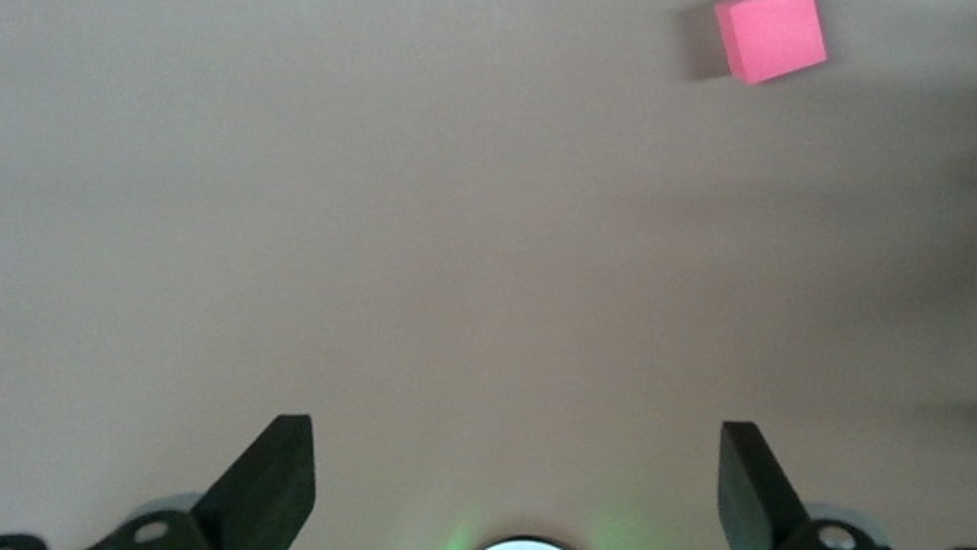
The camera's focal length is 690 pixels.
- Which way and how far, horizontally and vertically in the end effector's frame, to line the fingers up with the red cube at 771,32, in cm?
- It's 16.4 cm to the right and 15.4 cm up.
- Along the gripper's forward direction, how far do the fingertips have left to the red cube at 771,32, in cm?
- It's 35.5 cm.
